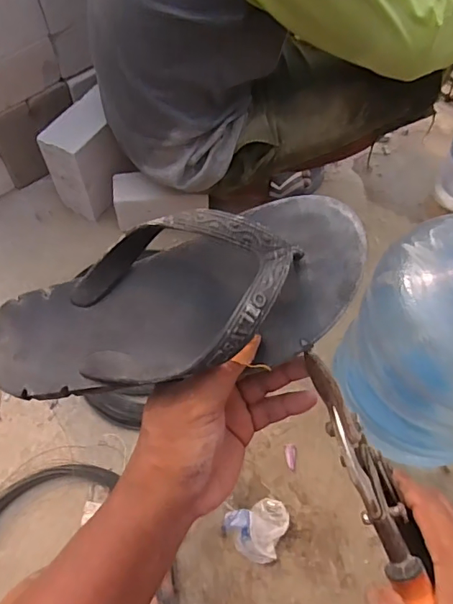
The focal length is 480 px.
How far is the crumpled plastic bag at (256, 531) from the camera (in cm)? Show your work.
Opposite edges: (222, 527), (289, 527)
Physical span ≈ 10.6 cm
Span in pixels = 289 − 222 = 67 px
Depth = focal length × physical span ÷ span in pixels = 480 × 10.6 ÷ 67 = 75.9 cm
